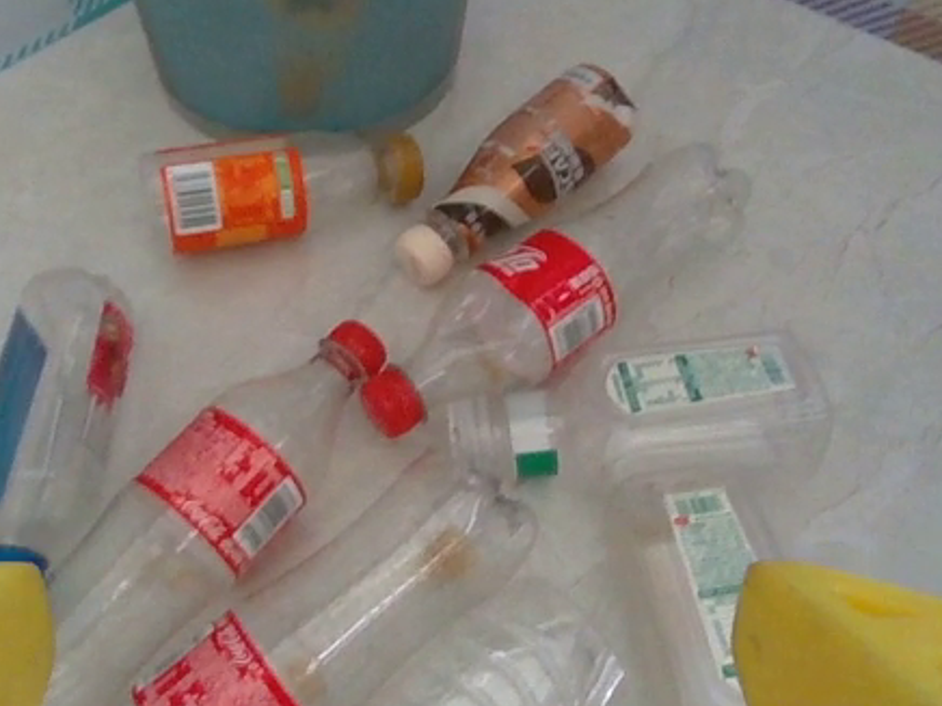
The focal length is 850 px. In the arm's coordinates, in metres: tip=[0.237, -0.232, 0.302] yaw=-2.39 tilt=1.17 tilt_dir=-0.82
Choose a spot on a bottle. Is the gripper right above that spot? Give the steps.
Bottle: pixel (534, 305)
Going straight down, the gripper lands: below the picture
Gap right in the picture ≈ 0.068 m
Gap up in the picture ≈ 0.221 m
Picture right, in the arm's axes = (cos(yaw), sin(yaw)) = (cos(-2.39), sin(-2.39)) = (-0.731, -0.683)
Picture up, in the arm's axes = (-sin(yaw), cos(yaw)) = (0.683, -0.731)
Move = gap right × picture right + gap up × picture up = 0.068 × (-0.731, -0.683) + 0.221 × (0.683, -0.731) = (0.101, -0.208) m
New position = tip + move = (0.237, -0.232) + (0.101, -0.208) = (0.338, -0.440) m
Length of the move = √(0.101² + (-0.208)²) = 0.231 m
Lined up (within 0.02 m)? 0.231 ≥ 0.02, so no
